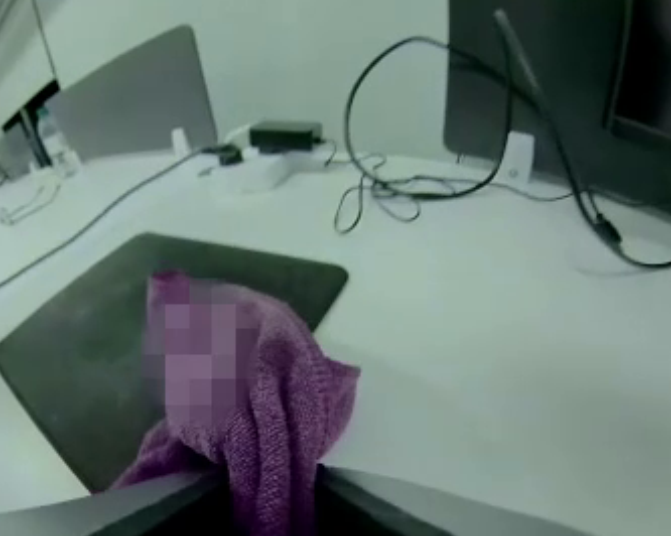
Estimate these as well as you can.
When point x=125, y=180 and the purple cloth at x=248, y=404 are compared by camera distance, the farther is point x=125, y=180.
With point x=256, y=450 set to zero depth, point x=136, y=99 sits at four hundred ninety-two millimetres.
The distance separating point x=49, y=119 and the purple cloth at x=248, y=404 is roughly one thousand thirty-two millimetres.
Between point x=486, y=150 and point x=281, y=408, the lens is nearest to point x=281, y=408.
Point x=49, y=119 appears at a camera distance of six hundred millimetres.
